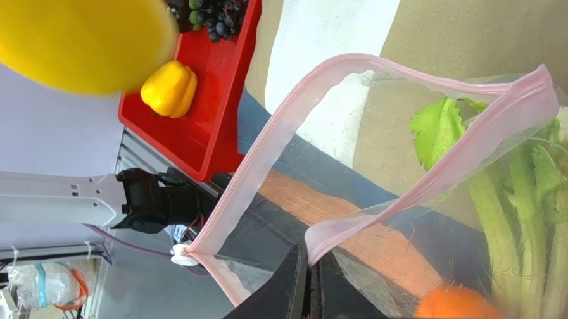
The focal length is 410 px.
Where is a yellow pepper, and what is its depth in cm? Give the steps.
Pixel: (168, 88)
Endpoints: (154, 111), (190, 69)
Span in pixels = √((190 − 154)² + (111 − 69)²) = 55 px
Physical span ≈ 9.1 cm
Distance from the camera = focal length × physical span ÷ span in pixels = 410 × 9.1 ÷ 55 = 67.8 cm
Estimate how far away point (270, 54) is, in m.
0.399
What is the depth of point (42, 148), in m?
0.772
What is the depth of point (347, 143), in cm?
33.2
